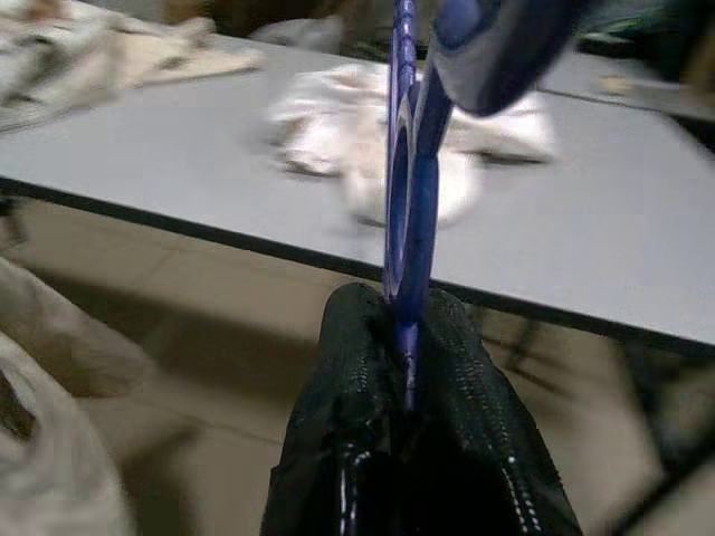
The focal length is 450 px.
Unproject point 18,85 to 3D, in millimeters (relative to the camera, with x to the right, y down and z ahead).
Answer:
(-373, -199, 500)

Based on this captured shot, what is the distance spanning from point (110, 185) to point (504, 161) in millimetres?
411

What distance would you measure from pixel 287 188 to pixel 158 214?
125 millimetres

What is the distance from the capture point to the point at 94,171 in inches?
17.55

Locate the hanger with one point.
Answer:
[406, 190]

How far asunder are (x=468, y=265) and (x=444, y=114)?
302mm

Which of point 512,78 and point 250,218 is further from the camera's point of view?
point 250,218

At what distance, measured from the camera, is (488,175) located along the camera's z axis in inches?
18.86

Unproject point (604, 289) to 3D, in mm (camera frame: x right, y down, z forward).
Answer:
(194, 19, 355)

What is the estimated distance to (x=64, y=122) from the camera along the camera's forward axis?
1.664 feet

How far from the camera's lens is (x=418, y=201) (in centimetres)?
7.2

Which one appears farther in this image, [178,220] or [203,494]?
[203,494]

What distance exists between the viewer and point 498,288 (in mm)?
339

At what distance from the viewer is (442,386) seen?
63mm

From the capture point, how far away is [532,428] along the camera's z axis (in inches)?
2.45

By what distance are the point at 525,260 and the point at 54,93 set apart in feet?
1.728

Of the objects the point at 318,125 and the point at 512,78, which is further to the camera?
the point at 318,125

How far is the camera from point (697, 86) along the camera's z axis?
0.993 m
